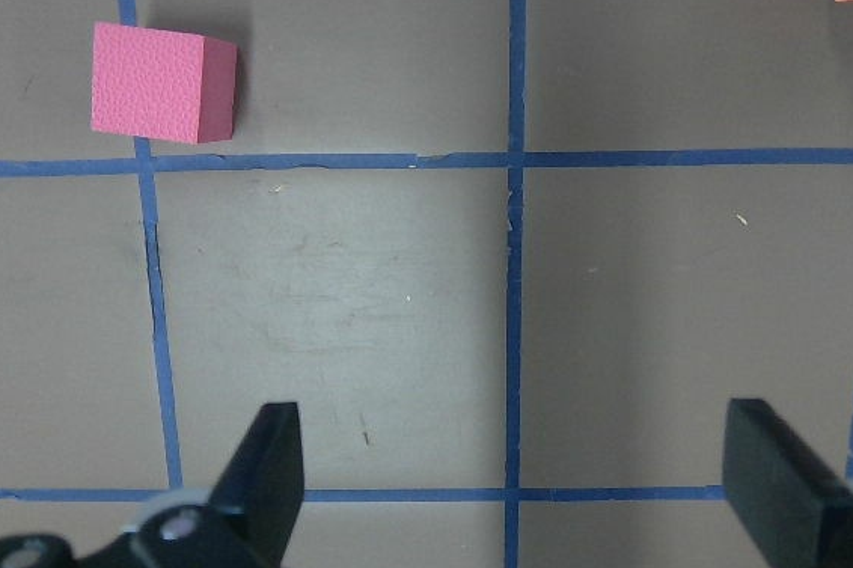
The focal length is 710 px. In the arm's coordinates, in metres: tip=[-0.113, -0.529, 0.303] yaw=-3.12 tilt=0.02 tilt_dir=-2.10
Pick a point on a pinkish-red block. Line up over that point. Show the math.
Pinkish-red block: pixel (163, 85)
Where the gripper would land: (485, 212)
Offset right in the picture ≈ -0.176 m
Offset up in the picture ≈ 0.083 m
Picture right, in the arm's axes = (cos(yaw), sin(yaw)) = (cos(-3.12), sin(-3.12)) = (-1.000, -0.022)
Picture up, in the arm's axes = (-sin(yaw), cos(yaw)) = (0.022, -1.000)
Move = offset right × picture right + offset up × picture up = -0.176 × (-1.000, -0.022) + 0.083 × (0.022, -1.000) = (0.178, -0.079) m
Goal = tip + move = (-0.113, -0.529) + (0.178, -0.079) = (0.065, -0.608) m
Distance to move = √(0.178² + (-0.079)²) = 0.195 m
Already lined up (within 0.02 m)? 0.195 ≥ 0.02, so no
